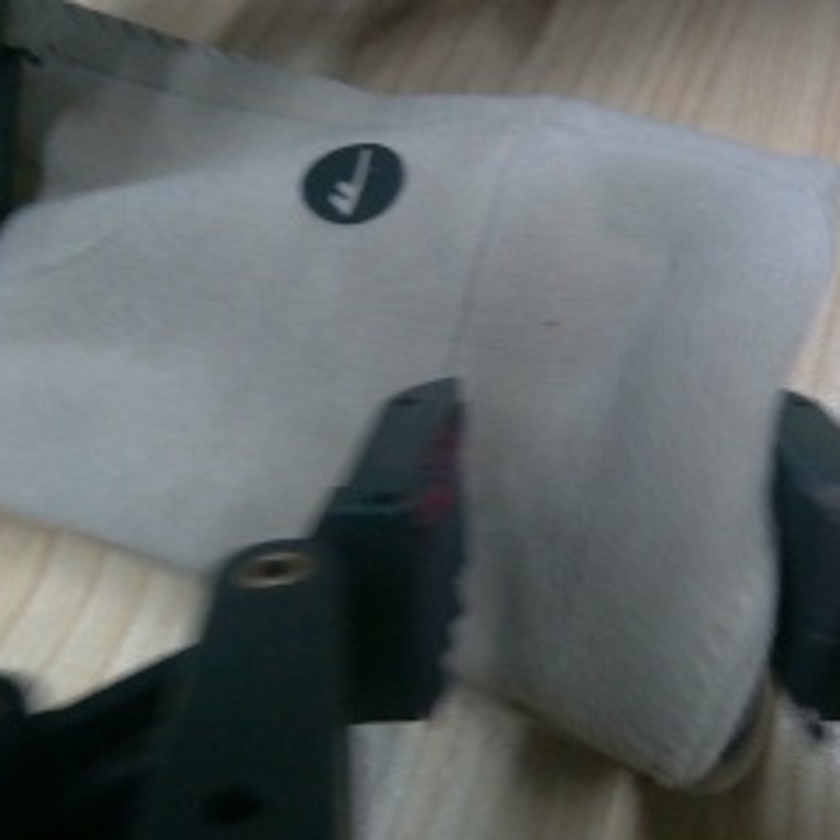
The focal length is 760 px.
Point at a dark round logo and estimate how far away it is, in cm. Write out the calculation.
Position in the image: (351, 183)
Opposite edges: (306, 183), (400, 183)
Span in pixels = 400 − 306 = 94 px
True span ≈ 1.5 cm
Distance = focal length × true span / span in pixels = 760 × 1.5 / 94 = 12.1 cm
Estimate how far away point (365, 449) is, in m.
0.084
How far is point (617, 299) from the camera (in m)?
0.102
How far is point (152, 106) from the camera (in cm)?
13.3
